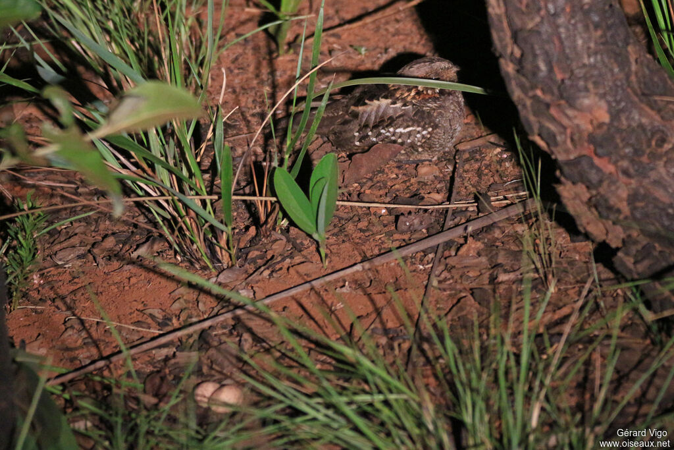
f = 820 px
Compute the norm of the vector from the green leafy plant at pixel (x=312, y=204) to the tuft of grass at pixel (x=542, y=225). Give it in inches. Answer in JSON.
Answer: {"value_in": 10.2}
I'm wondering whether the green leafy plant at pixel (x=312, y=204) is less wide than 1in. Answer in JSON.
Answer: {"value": false}
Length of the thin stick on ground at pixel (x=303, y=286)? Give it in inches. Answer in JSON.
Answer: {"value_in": 23.5}
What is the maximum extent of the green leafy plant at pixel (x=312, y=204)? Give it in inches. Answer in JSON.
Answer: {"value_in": 4.8}
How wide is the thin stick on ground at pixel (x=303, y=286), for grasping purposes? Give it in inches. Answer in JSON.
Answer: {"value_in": 0.3}
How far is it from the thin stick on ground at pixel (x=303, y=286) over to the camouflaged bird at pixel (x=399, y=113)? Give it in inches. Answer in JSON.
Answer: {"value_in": 15.1}
